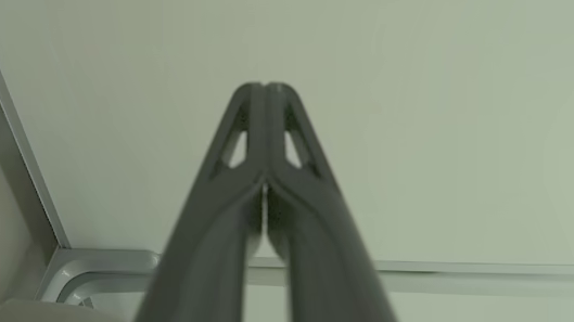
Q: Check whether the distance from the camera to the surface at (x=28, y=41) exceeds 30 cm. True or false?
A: True.
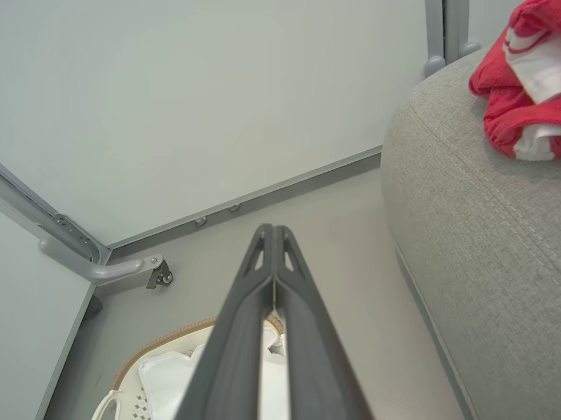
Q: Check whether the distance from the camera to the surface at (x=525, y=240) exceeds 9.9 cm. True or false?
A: True.
